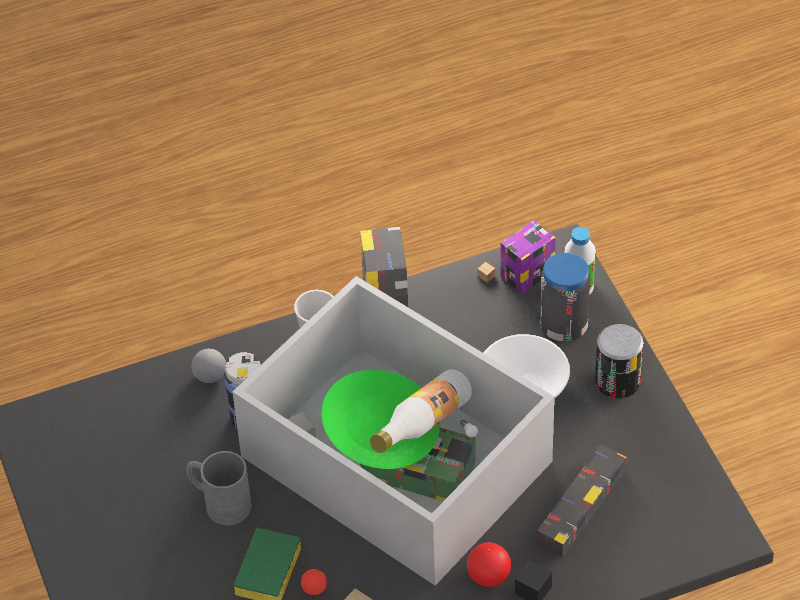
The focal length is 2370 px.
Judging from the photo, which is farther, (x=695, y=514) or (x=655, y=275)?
(x=655, y=275)

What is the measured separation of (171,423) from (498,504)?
565mm

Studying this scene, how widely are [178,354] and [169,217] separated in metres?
1.191

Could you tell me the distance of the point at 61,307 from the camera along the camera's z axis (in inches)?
194.86

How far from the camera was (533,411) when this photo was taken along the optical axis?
363.9cm

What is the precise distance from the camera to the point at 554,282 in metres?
3.838

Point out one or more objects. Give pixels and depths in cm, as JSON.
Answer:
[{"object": "can", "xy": [618, 361], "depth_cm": 378.5}, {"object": "ball", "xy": [313, 582], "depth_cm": 360.9}]

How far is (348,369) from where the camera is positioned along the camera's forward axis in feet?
12.849

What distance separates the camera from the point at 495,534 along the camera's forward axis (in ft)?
12.138

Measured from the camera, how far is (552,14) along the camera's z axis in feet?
17.975

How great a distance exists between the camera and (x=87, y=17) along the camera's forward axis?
5.518m

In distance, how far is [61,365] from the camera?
15.910 feet

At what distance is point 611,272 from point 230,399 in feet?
4.585

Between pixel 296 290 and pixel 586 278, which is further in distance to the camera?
pixel 296 290

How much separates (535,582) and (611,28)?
7.049 ft

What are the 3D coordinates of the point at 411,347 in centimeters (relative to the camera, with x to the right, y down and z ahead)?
(1.9, 7.7, 383.0)

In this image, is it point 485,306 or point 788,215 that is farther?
point 788,215

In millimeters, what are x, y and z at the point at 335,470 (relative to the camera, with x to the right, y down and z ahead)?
(-99, 261, 3617)
